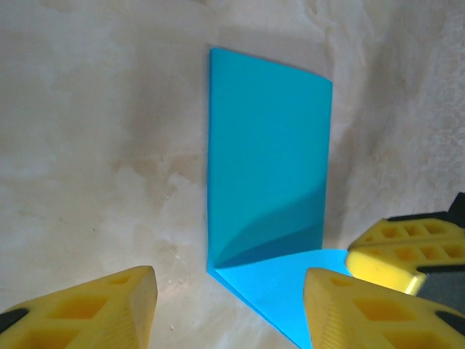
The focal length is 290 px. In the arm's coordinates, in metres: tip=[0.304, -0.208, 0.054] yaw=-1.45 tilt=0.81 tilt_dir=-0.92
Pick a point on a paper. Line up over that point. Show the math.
Paper: pixel (270, 107)
Going straight down, the gripper lands at: (167, 250)
Offset right in the picture ≈ 0.060 m
Offset up in the picture ≈ 0.066 m
Picture right, in the arm's axes = (cos(yaw), sin(yaw)) = (cos(-1.45), sin(-1.45)) = (0.121, -0.993)
Picture up, in the arm's axes = (-sin(yaw), cos(yaw)) = (0.993, 0.121)
Move = offset right · picture right + offset up · picture up = 0.060 · (0.121, -0.993) + 0.066 · (0.993, 0.121) = (0.073, -0.052) m
Goal = tip + move = (0.304, -0.208) + (0.073, -0.052) = (0.377, -0.260) m
Length of the move = √(0.073² + (-0.052)²) = 0.090 m
Already lined up (within 0.02 m)? 0.090 ≥ 0.02, so no
